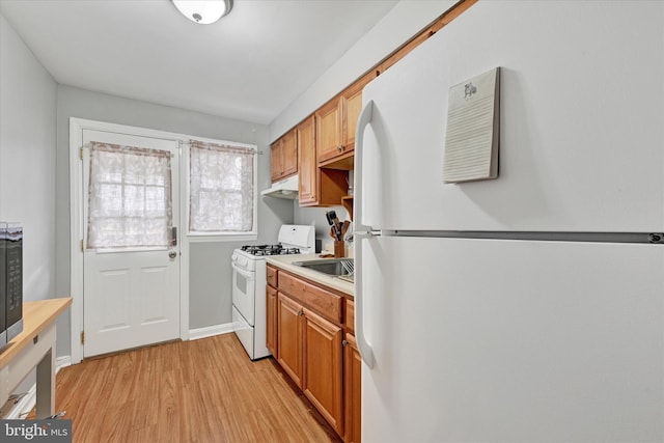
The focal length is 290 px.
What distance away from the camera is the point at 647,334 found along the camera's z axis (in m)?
0.39

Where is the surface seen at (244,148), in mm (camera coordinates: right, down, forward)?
(-1026, -850, 3355)

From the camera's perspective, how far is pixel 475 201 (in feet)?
1.95

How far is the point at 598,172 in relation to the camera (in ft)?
1.42

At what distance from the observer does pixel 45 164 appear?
7.46ft

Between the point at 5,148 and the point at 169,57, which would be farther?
the point at 169,57

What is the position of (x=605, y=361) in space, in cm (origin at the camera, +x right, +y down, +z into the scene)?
(41, 21, 43)

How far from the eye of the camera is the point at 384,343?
0.81 meters

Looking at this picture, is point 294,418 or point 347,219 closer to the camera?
point 294,418

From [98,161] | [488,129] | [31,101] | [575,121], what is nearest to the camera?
[575,121]

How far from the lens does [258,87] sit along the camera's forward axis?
261 centimetres

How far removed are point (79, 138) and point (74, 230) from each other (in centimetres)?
83

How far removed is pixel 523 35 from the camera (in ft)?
1.72

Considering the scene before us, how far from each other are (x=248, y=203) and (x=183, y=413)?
2.10m

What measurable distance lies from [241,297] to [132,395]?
43.1 inches

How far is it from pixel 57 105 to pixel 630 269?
3.68 m

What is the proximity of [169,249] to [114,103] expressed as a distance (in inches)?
58.7

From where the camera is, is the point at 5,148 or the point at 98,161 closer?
the point at 5,148

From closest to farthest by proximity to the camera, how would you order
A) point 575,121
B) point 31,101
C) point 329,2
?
point 575,121
point 329,2
point 31,101

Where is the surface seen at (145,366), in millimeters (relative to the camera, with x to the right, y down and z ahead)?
(-1610, 1256, 2479)

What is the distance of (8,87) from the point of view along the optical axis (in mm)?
1753

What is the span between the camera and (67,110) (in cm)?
254

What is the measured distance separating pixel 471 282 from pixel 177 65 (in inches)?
102
